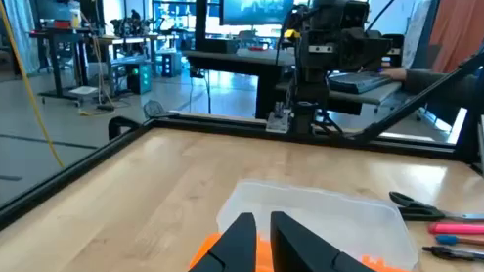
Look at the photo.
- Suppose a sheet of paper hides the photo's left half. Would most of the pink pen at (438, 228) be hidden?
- No.
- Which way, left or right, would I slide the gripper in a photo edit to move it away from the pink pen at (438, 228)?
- Left.
